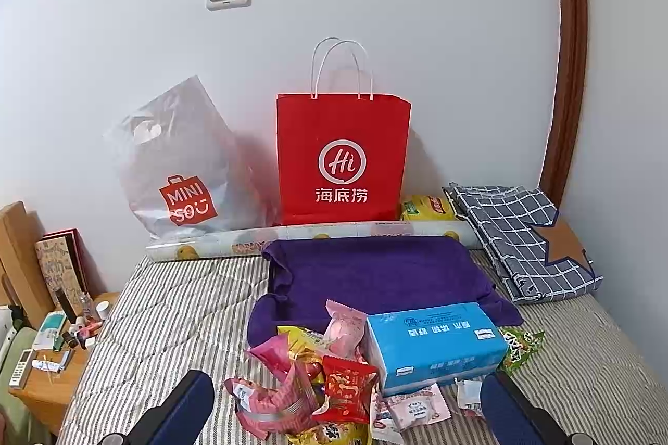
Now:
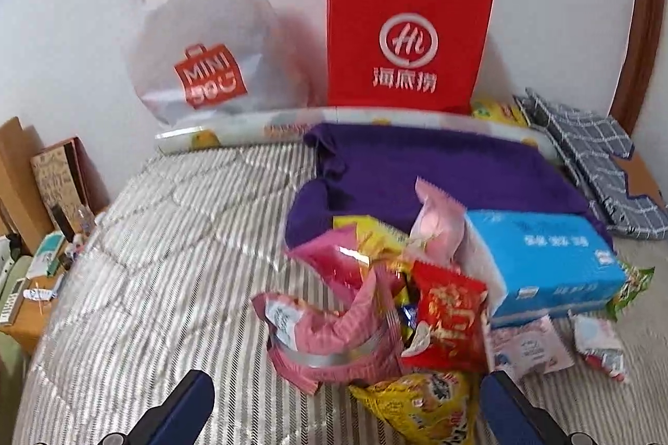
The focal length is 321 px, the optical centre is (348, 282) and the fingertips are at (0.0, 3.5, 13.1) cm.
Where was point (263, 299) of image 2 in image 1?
[231, 381]
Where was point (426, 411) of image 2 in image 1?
[321, 443]
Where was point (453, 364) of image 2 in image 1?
[346, 419]
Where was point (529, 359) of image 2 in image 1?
[412, 415]
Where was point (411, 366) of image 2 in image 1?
[318, 420]
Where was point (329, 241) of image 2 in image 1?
[272, 345]
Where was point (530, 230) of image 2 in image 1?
[414, 325]
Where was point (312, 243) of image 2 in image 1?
[262, 346]
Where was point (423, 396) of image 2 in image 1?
[318, 435]
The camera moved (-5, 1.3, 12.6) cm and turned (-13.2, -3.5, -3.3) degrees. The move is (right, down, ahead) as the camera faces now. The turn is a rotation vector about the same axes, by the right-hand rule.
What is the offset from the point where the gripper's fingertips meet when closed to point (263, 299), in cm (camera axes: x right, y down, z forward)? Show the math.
In image 1: (231, 381)
Lens distortion: small
With the camera's turn undone = (231, 381) rotated by (13.2, 3.5, 3.3) degrees = (254, 297)
Shift in x = 254 − 263 = -9 px, too small to triangulate
Estimated depth ≈ 18.3 cm
Right of the camera ≈ -5.0 cm
Down from the camera ≈ 1.0 cm
From the fingertips = (right, down, depth) − fingertips = (-5.0, 1.0, 18.3) − (0.0, 3.5, 13.1) = (-5.0, -2.5, 5.2) cm
Between the fingers? no
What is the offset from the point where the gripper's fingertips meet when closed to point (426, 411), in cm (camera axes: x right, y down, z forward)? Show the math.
In image 1: (321, 443)
Lens distortion: too large to triangulate
Estimated depth ≈ 14.3 cm
Right of the camera ≈ 3.8 cm
Down from the camera ≈ 6.2 cm
From the fingertips = (right, down, depth) − fingertips = (3.8, 6.2, 14.3) − (0.0, 3.5, 13.1) = (3.8, 2.7, 1.2) cm
Between the fingers? no
